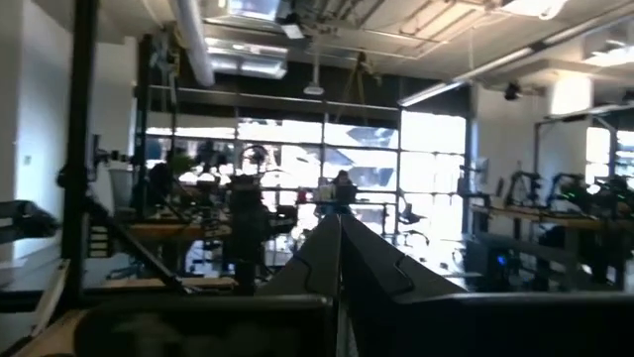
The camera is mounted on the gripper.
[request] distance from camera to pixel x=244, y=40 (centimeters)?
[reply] 388.1 cm
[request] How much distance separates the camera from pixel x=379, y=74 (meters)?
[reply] 4.930 m
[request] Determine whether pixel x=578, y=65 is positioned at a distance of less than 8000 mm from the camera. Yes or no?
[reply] yes
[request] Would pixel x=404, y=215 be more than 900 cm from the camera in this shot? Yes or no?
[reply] no
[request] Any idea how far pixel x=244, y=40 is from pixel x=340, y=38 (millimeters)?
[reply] 1167 mm
